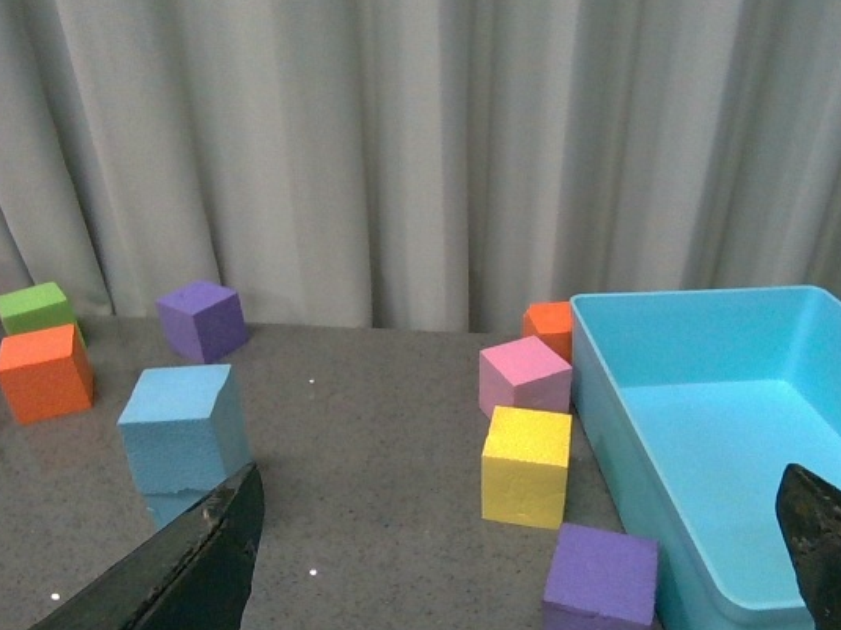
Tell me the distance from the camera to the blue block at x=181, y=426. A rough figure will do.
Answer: 38 centimetres
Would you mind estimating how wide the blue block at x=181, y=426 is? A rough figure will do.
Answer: 8 centimetres
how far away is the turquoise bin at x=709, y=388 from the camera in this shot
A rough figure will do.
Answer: 60 centimetres
